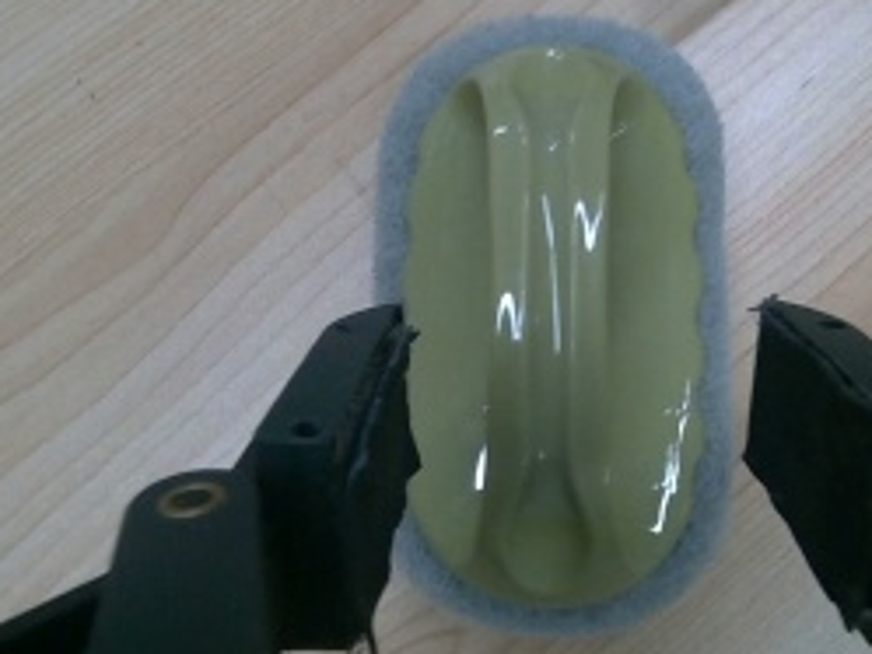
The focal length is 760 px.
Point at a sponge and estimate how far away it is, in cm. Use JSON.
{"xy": [558, 292], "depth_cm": 14.4}
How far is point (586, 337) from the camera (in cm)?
14.3
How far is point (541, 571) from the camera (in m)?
0.144
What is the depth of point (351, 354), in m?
0.090
